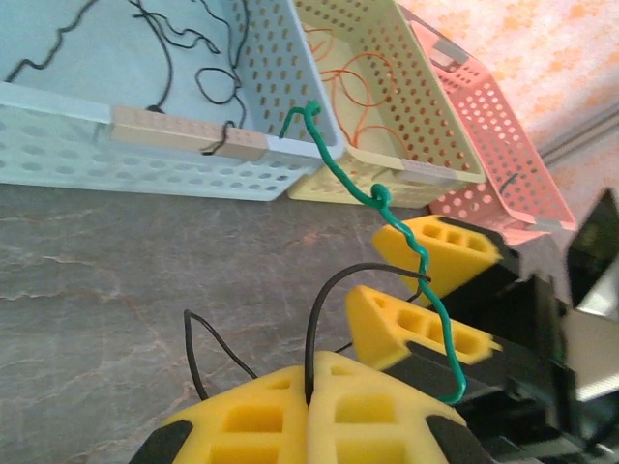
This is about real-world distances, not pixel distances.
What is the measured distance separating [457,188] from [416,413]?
0.369 meters

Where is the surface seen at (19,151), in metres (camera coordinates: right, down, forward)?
(-0.136, -0.039, 0.180)

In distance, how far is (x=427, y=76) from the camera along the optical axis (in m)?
0.442

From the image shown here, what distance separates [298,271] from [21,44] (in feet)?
0.784

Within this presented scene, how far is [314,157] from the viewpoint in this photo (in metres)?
0.234

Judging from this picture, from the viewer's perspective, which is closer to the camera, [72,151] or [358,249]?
[72,151]

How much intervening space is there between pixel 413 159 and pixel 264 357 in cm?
30.8

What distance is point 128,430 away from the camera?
187 millimetres

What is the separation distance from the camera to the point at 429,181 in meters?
0.332

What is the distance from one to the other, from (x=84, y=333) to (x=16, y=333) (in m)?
0.028

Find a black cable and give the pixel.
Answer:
(316, 304)

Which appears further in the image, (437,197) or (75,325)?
(437,197)

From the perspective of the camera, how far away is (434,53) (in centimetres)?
54.8

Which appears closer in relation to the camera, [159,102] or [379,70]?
[159,102]

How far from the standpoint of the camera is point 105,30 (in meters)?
0.288

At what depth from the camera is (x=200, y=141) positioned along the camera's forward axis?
0.188m

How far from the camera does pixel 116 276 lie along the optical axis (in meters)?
0.216

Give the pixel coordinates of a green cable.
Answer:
(338, 174)

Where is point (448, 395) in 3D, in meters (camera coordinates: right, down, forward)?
(0.057, 0.064, 0.149)
